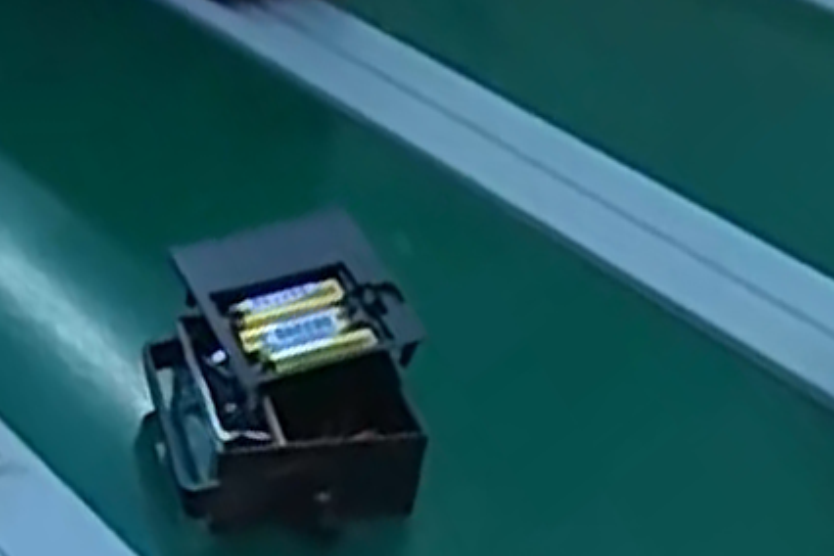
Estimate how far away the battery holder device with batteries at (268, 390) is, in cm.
61.6
